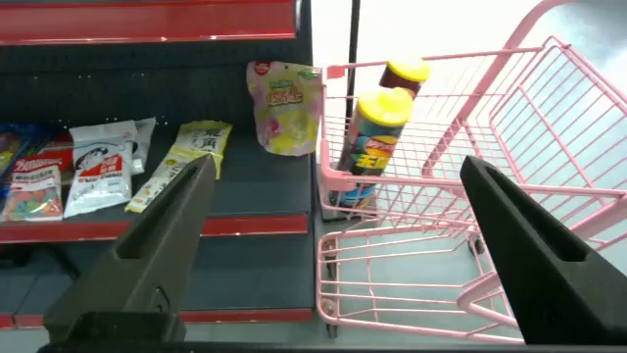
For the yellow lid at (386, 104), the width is 64 millimetres.
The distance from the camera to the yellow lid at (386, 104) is 386 millimetres.
